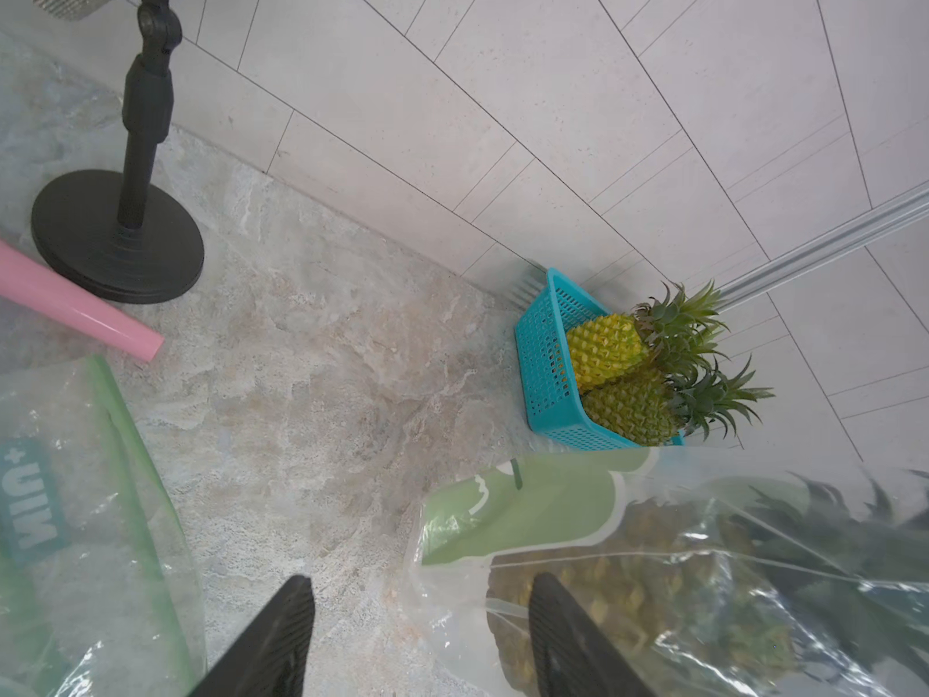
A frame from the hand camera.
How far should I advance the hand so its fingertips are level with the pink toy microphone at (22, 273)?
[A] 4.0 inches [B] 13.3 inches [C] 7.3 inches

C

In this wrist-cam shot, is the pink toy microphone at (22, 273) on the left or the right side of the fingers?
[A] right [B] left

B

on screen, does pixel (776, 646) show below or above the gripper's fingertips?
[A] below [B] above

A

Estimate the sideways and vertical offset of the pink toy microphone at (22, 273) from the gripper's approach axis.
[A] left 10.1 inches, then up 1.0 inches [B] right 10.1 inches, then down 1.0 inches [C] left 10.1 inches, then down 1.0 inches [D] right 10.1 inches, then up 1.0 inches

A

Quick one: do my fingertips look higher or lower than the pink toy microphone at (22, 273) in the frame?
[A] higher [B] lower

B

